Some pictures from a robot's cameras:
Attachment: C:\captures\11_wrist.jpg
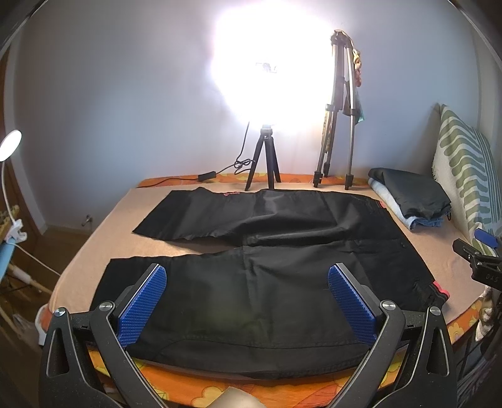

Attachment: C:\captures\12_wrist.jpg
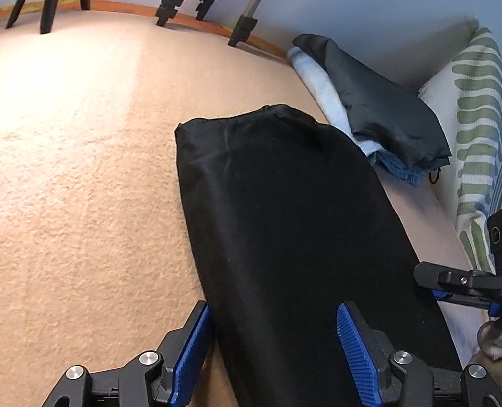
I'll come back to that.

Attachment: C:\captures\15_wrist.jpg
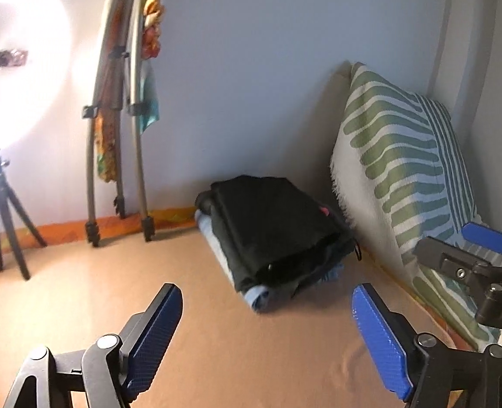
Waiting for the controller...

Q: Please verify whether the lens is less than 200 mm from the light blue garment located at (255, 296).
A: no
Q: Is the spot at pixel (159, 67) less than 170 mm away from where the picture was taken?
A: no
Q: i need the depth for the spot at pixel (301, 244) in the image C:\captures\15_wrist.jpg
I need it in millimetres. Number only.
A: 409
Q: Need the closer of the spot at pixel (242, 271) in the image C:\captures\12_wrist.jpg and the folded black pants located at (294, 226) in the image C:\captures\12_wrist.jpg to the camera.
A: spot at pixel (242, 271) in the image C:\captures\12_wrist.jpg
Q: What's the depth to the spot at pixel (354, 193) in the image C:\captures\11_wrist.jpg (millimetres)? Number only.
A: 538
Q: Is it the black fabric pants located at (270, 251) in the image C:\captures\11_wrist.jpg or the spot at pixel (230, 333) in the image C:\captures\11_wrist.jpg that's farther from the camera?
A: black fabric pants located at (270, 251) in the image C:\captures\11_wrist.jpg
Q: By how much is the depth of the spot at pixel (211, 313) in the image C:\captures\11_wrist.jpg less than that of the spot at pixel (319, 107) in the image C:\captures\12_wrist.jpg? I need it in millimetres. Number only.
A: 105
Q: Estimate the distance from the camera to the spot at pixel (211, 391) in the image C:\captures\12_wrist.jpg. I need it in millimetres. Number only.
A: 97
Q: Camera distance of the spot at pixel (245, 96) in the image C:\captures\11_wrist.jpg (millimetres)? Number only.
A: 491
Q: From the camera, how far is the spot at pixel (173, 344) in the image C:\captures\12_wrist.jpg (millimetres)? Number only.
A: 81
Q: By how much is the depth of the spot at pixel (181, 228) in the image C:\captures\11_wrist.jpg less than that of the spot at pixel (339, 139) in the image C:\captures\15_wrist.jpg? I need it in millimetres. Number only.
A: 227
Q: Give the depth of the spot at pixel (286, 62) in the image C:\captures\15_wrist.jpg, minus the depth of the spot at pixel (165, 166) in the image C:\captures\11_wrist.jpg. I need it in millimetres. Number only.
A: -120
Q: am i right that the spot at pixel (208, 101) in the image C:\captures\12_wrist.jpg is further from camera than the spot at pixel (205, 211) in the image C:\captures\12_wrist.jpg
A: yes
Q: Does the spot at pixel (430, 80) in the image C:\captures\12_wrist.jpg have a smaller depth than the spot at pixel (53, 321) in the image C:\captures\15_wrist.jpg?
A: no
